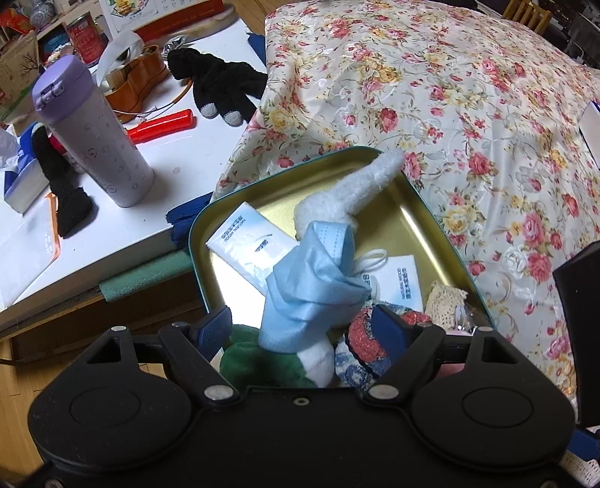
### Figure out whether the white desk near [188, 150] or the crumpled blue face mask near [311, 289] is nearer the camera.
It looks like the crumpled blue face mask is nearer.

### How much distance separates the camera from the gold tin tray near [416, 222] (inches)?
Approximately 9.5 inches.

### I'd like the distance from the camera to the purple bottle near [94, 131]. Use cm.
Somewhere near 18.0 centimeters.

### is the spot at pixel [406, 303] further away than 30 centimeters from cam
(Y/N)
N

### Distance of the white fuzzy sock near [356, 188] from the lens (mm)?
About 198 millimeters.

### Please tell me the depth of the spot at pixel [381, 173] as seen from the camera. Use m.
Looks like 0.205 meters.

